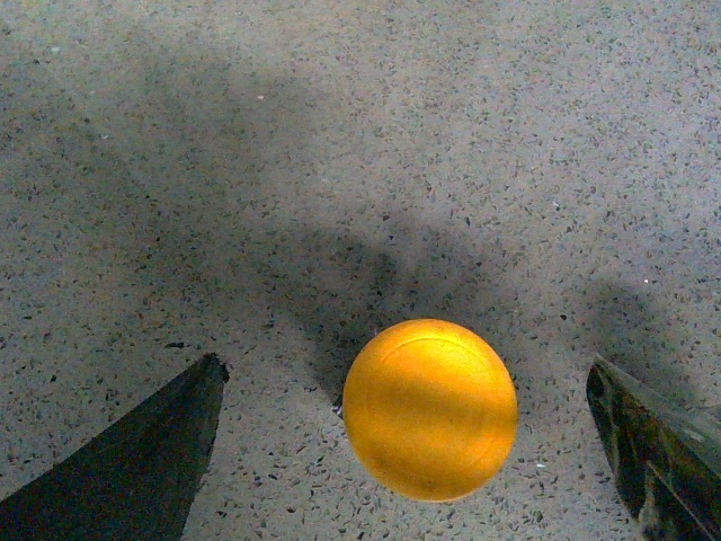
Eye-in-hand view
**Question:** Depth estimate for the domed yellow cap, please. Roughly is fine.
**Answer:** About 9 cm

